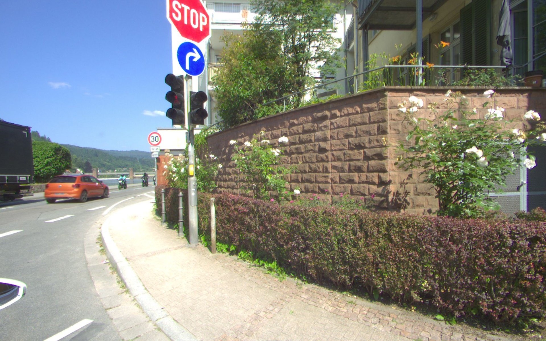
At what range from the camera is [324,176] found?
4977mm

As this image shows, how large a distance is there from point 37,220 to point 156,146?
15.3ft

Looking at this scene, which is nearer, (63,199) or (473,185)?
(473,185)

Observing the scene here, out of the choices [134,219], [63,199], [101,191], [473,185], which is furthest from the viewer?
[101,191]

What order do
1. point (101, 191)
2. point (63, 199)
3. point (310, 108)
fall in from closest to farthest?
point (310, 108) < point (63, 199) < point (101, 191)

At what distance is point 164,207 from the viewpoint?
702 centimetres

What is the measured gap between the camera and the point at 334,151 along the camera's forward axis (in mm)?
4816

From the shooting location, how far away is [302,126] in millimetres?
5370

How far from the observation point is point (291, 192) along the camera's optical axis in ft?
18.3

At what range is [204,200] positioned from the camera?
5.43 m

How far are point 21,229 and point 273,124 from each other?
742cm

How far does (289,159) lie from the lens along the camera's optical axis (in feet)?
18.5

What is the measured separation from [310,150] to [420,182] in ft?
6.25

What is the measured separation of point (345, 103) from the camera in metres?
4.68

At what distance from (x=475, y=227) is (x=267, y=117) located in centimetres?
452

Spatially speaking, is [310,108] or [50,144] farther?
[50,144]

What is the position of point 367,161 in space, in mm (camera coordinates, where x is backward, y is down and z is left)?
(-4399, -215, -1482)

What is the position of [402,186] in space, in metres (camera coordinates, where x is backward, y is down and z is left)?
(-4.14, 0.16, -1.91)

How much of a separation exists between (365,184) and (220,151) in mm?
4857

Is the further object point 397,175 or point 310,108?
point 310,108

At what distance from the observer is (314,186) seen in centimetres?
517

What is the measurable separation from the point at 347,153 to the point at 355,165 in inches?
10.8

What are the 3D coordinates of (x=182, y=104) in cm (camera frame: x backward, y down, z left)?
(-490, -119, 160)
